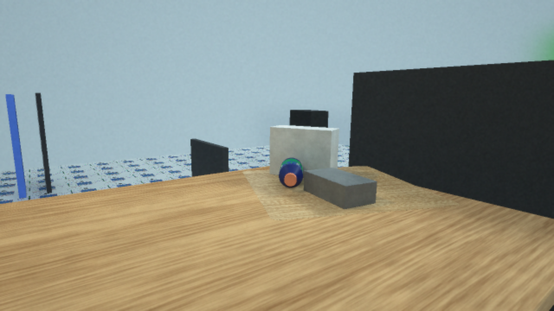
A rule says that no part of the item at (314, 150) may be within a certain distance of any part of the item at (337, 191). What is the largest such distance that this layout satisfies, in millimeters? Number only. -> 41
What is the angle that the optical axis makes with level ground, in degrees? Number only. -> 10
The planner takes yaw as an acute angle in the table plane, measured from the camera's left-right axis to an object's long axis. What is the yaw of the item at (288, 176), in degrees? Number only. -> 86
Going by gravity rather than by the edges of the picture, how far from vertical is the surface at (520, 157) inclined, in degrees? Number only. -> 0
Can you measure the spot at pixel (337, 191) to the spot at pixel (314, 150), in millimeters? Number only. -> 225
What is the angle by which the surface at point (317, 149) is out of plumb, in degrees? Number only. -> 0
